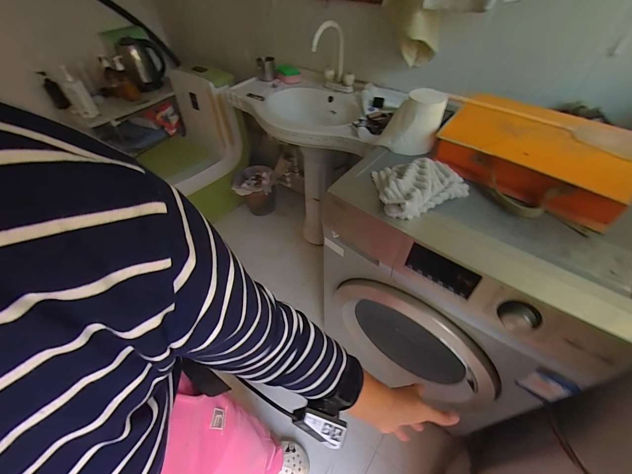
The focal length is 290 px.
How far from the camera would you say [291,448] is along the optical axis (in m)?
1.016

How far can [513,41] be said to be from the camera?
2.890 ft

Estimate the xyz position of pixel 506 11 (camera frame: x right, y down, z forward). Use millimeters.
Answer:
(529, -628, 796)

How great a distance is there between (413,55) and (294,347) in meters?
1.087

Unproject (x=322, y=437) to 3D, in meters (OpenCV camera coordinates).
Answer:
(0.008, 0.253, 0.362)

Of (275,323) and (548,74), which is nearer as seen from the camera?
(275,323)

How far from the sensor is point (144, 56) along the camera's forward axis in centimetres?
153.4

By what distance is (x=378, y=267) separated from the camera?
0.673m

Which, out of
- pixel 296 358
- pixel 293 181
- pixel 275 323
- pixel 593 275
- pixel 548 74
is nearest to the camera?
pixel 275 323

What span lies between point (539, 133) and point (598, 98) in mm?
377

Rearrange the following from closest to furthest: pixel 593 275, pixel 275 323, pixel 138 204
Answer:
pixel 138 204 → pixel 275 323 → pixel 593 275

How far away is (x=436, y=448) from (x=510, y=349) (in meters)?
0.699

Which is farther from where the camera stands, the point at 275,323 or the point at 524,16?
the point at 524,16

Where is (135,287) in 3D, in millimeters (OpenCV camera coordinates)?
(-96, 27, 152)

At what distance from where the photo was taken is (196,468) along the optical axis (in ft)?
1.385

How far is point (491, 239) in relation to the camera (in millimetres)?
569

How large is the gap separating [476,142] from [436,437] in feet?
3.324

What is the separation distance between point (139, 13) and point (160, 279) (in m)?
2.143

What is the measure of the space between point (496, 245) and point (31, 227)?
0.645m

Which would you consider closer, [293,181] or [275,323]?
[275,323]

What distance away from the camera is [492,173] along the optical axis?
2.213 ft

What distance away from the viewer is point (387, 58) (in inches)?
41.40

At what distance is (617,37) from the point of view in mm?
714
